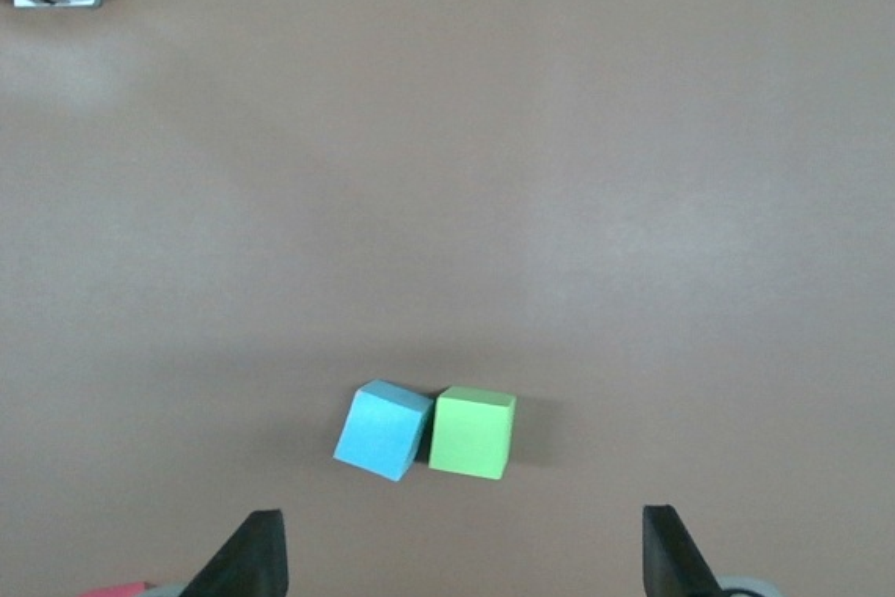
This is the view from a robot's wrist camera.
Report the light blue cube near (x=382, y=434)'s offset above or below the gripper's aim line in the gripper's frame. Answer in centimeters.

down: 9.4 centimeters

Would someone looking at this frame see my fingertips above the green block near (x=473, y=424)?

no

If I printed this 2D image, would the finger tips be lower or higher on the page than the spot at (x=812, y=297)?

lower

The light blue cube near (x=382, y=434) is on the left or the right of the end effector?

left

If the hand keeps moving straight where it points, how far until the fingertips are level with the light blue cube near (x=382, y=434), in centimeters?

about 33.1 centimeters

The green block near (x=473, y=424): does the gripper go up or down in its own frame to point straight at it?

down

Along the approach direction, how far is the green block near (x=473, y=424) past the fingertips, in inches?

about 12.8 inches

